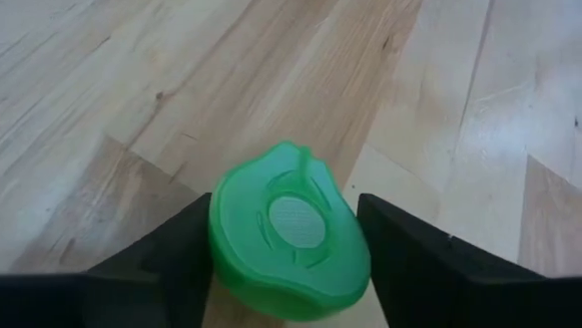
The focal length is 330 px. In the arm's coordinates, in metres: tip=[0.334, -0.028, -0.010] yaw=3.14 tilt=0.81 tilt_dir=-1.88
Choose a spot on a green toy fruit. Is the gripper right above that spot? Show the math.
Green toy fruit: pixel (285, 234)
Spot straight below the gripper: (293, 208)
Offset right in the picture ≈ -0.010 m
Offset up in the picture ≈ -0.012 m
Picture right, in the arm's axes = (cos(yaw), sin(yaw)) = (cos(3.14), sin(3.14)) = (-1.000, 0.002)
Picture up, in the arm's axes = (-sin(yaw), cos(yaw)) = (-0.002, -1.000)
Move = offset right × picture right + offset up × picture up = -0.010 × (-1.000, 0.002) + (-0.012) × (-0.002, -1.000) = (0.010, 0.012) m
Target = tip + move = (0.334, -0.028) + (0.010, 0.012) = (0.344, -0.016) m
Length of the move = √(0.010² + 0.012²) = 0.016 m
Lined up (within 0.02 m)? 0.016 < 0.02, so yes
